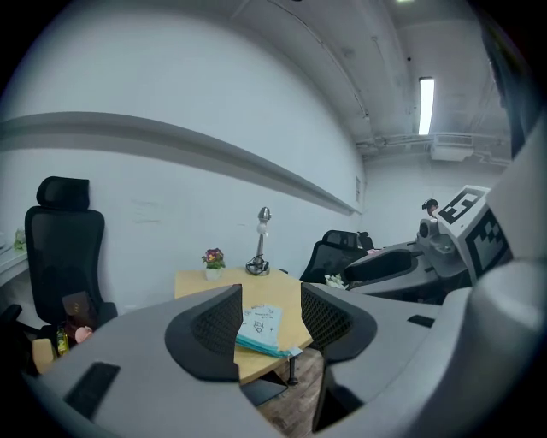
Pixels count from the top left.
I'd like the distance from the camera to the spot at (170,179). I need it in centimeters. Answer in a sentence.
The distance from the camera to the spot at (170,179) is 63.5 centimetres.
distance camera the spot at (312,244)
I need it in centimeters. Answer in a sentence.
The range from the camera to the spot at (312,244) is 170.6 centimetres.
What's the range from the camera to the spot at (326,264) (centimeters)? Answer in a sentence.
In camera coordinates, the spot at (326,264) has a depth of 108.4 centimetres.
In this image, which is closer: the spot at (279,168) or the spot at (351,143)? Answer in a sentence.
Between the spot at (279,168) and the spot at (351,143), the one more in the foreground is the spot at (279,168).
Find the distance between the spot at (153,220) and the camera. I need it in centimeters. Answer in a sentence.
The camera sees the spot at (153,220) at a depth of 58.9 centimetres.
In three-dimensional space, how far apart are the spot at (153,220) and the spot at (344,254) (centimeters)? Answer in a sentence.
Going straight from the spot at (153,220) to the spot at (344,254) covers 143.1 centimetres.
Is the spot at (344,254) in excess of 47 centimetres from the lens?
yes
